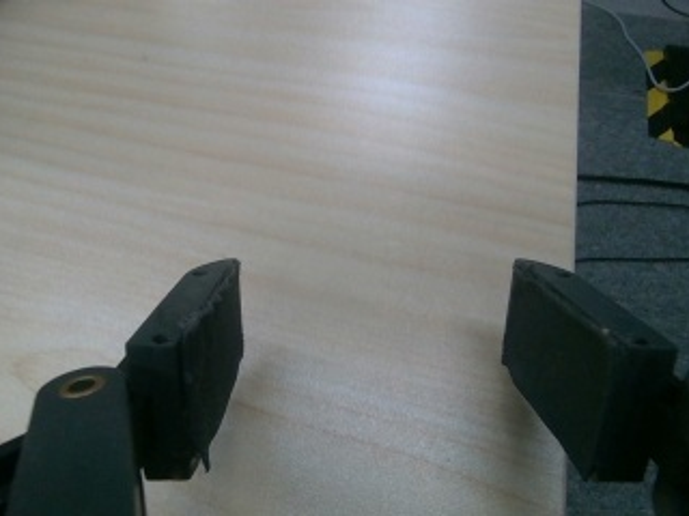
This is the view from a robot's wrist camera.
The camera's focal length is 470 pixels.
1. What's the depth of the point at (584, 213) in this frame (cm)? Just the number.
93.5
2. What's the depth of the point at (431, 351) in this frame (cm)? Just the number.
11.4
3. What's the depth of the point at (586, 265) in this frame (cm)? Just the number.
87.7
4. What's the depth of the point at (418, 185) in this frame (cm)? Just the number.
14.1
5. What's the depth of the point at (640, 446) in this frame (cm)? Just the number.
6.8
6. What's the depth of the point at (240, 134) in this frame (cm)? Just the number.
15.4
